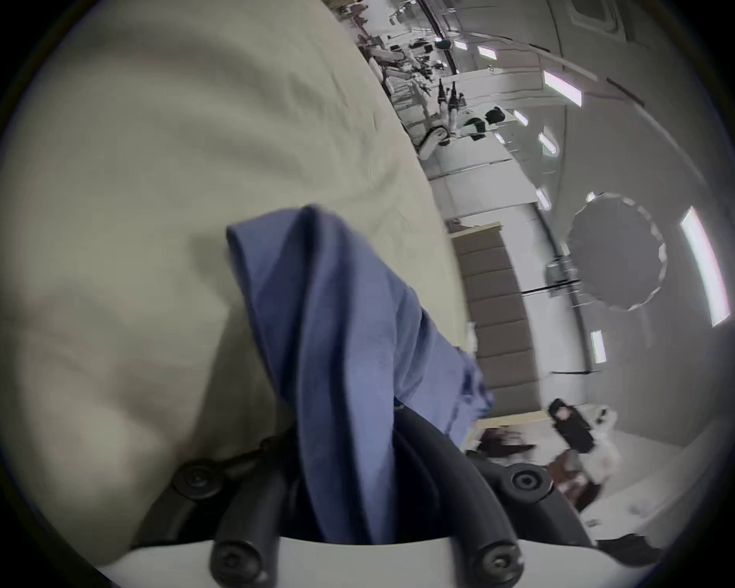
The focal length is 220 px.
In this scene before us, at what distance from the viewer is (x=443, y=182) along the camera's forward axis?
9.855ft

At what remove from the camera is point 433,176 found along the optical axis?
10.329 ft

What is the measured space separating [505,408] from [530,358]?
0.911ft

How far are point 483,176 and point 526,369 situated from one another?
2.93 metres

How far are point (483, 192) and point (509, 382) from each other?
8.796 ft

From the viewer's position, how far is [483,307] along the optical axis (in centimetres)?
110.3

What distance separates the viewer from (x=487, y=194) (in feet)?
8.36

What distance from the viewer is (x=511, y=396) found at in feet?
2.82

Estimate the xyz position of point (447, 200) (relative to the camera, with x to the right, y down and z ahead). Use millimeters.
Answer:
(1135, -1330, 2854)

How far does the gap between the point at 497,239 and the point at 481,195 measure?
1872mm

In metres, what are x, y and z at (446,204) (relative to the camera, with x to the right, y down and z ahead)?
(1.116, -1.276, 2.846)

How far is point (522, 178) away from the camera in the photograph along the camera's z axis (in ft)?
7.67

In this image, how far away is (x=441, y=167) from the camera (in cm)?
314.4

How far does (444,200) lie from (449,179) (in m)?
0.46

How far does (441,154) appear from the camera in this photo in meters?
3.25

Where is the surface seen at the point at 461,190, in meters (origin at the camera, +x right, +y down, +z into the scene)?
(1.353, -1.495, 2.799)

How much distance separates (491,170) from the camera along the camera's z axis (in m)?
2.64

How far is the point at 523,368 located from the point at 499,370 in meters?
0.13
